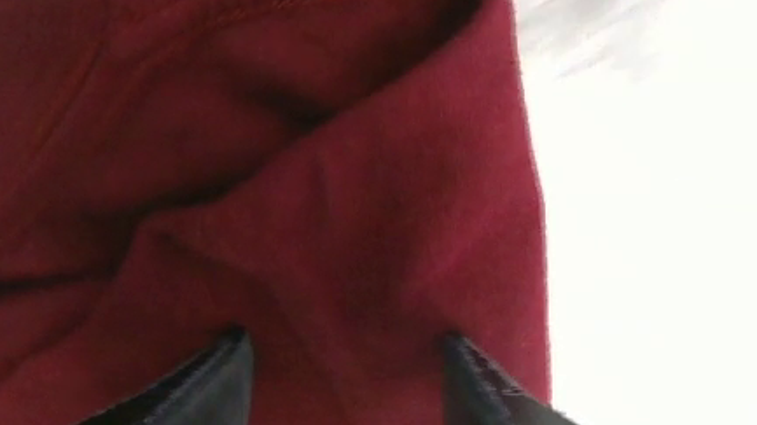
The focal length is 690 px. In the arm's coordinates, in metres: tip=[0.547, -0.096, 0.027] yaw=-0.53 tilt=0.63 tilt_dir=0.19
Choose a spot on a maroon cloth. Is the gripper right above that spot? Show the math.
Maroon cloth: pixel (259, 132)
Spot straight below the gripper: (336, 344)
Error right in the picture ≈ -0.012 m
Error up in the picture ≈ 0.048 m
Picture right, in the arm's axes = (cos(yaw), sin(yaw)) = (cos(-0.53), sin(-0.53)) = (0.863, -0.506)
Picture up, in the arm's axes = (-sin(yaw), cos(yaw)) = (0.506, 0.863)
Move = error right × picture right + error up × picture up = -0.012 × (0.863, -0.506) + 0.048 × (0.506, 0.863) = (0.014, 0.047) m
Goal = tip + move = (0.547, -0.096) + (0.014, 0.047) = (0.561, -0.049) m
Length of the move = √(0.014² + 0.047²) = 0.049 m
Lined up (within 0.02 m)? 0.049 ≥ 0.02, so no
